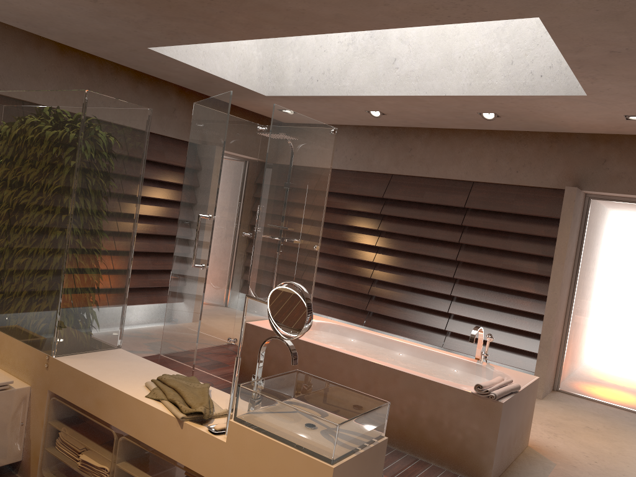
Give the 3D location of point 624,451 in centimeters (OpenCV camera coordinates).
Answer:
(228, 158, 409)

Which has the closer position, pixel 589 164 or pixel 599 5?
pixel 599 5

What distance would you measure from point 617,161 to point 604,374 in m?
2.04

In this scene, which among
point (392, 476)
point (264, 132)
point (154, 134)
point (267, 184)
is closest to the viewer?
point (392, 476)

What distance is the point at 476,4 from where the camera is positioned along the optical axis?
8.49 ft

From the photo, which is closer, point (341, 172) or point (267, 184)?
point (267, 184)

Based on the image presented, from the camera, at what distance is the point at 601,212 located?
5.41 meters

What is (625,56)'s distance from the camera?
298 centimetres

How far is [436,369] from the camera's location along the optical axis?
4.04m

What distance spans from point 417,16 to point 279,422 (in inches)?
84.5

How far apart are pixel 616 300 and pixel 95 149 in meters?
4.90

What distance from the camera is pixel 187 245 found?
14.6 ft

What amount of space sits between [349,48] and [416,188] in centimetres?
190

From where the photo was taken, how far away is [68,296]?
2.48m

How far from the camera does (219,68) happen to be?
16.2ft

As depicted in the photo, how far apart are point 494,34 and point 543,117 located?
90cm

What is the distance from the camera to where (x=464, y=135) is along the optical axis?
5.93 metres

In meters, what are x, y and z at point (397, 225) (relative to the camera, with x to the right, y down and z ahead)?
(0.90, -0.15, 6.29)

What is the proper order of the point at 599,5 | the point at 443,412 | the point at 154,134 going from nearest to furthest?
the point at 599,5 → the point at 443,412 → the point at 154,134

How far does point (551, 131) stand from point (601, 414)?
262cm

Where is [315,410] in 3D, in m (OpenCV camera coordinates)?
(-0.01, 0.64, 2.03)

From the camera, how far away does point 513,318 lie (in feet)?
18.1

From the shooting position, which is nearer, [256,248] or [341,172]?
[256,248]
